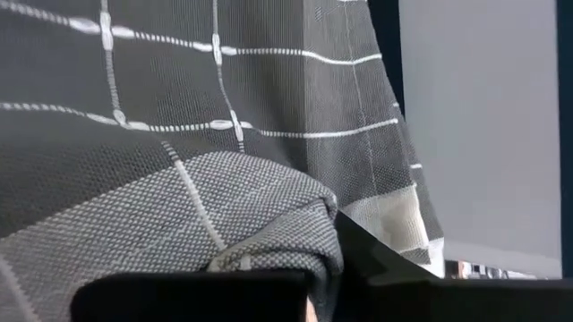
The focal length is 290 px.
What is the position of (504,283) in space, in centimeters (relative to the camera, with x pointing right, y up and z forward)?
(2.7, -1.5, 3.6)

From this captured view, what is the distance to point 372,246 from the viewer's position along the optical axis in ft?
0.23

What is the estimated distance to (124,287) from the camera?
1.35 inches

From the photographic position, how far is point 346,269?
0.07 meters

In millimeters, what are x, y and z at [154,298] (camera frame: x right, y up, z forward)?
(-16, -17, 35)

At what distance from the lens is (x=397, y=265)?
0.202 feet

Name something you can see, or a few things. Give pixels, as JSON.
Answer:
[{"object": "towel", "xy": [268, 227]}]

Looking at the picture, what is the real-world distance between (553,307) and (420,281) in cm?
1.5

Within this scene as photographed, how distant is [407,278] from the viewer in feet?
0.18

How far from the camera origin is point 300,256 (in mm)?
63

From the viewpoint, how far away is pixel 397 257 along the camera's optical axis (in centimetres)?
6.6

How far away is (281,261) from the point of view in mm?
62
